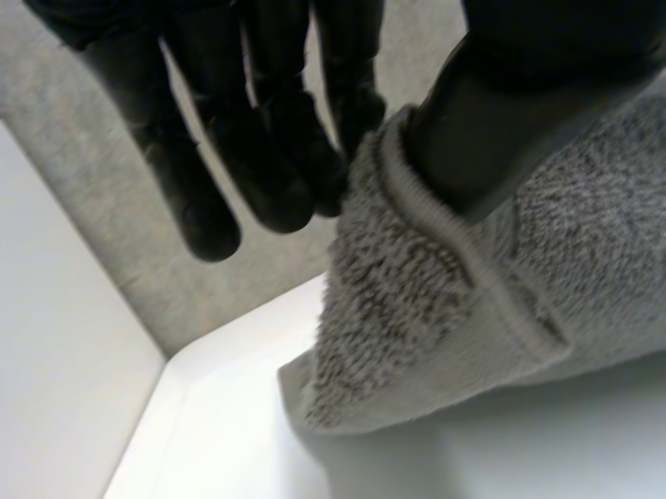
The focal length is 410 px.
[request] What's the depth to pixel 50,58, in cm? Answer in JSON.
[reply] {"estimate_cm": 55.9}
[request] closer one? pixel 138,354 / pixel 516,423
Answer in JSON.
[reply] {"estimate": "pixel 516,423"}
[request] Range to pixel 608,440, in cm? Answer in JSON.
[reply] {"estimate_cm": 22.5}
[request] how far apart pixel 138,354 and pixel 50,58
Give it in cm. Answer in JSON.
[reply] {"estimate_cm": 43.1}
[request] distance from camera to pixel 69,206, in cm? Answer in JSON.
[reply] {"estimate_cm": 60.4}
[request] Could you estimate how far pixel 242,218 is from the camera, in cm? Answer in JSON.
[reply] {"estimate_cm": 64.8}
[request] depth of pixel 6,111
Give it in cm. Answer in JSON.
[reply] {"estimate_cm": 56.5}
